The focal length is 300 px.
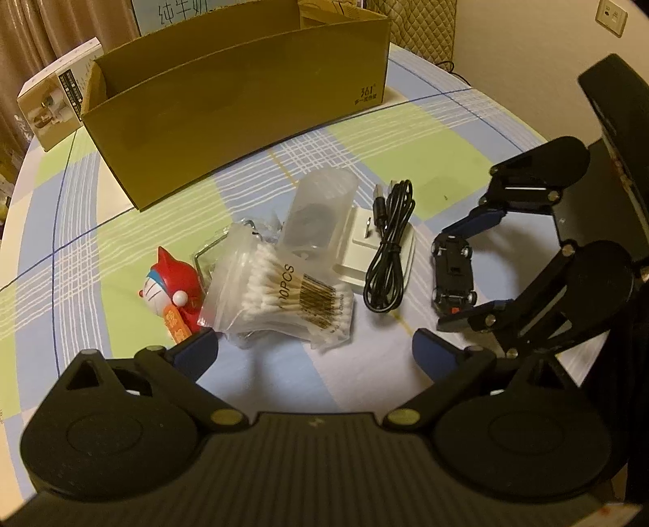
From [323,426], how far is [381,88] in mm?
389

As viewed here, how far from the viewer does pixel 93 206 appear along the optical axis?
284 mm

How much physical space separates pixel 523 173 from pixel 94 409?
0.809ft

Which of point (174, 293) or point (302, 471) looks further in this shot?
point (174, 293)

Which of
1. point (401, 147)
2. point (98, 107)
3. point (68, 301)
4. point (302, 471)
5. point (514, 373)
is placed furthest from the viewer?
point (401, 147)

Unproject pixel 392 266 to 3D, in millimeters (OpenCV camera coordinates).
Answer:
(48, 5, 187)

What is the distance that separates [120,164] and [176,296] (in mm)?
148

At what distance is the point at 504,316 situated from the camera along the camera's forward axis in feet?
0.481

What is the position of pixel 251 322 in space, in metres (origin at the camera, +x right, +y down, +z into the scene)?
(-0.036, 0.036, 0.163)

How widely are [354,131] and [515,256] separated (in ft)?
0.732

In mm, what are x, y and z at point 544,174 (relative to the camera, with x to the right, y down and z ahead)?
(149, -55, 152)

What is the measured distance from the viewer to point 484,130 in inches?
13.44

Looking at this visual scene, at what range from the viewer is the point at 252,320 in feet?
0.533

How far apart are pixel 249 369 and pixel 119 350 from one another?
0.114m

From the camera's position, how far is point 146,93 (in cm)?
18.9

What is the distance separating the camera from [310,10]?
345 mm

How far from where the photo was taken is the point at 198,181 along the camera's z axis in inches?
11.65

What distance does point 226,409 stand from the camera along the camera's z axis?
6.3cm

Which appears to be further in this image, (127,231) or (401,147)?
(401,147)

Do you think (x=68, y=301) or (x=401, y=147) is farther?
(x=401, y=147)

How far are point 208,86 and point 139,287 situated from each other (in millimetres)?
184

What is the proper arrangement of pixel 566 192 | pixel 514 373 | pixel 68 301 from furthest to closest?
pixel 68 301, pixel 566 192, pixel 514 373

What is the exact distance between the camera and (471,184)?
28.6cm
